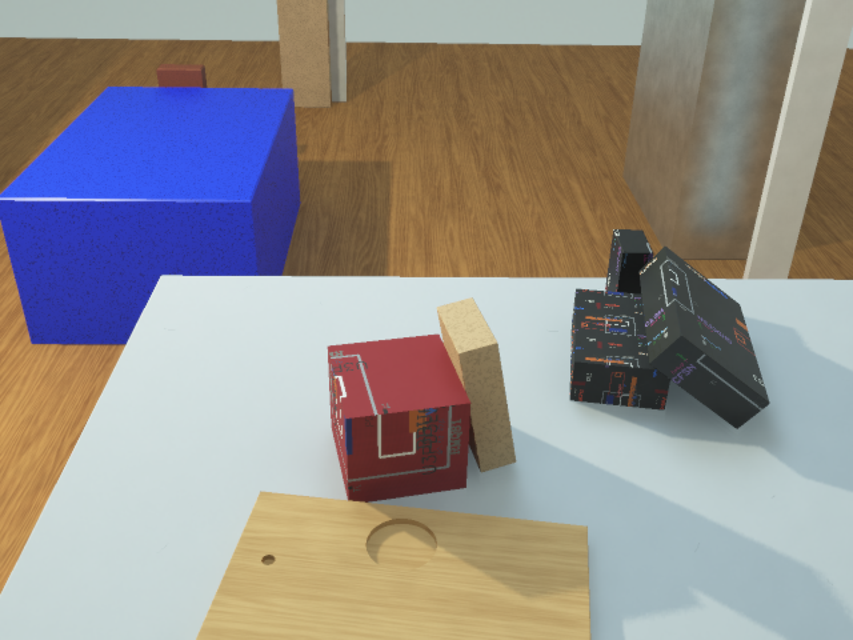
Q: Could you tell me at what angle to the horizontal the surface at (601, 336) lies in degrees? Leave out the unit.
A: 0
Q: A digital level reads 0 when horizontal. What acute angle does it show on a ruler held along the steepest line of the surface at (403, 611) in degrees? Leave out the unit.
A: 0
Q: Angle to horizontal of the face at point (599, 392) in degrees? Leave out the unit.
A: 90
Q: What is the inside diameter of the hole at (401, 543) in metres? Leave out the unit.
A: 0.038
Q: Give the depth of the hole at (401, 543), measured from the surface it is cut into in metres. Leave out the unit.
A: 0.004
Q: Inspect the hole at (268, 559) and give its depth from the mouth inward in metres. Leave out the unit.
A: 0.003
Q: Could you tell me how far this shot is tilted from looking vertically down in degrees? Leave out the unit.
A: 59
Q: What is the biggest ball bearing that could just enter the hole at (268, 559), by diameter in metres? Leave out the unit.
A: 0.007
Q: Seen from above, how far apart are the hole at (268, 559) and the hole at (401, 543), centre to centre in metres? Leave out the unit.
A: 0.070
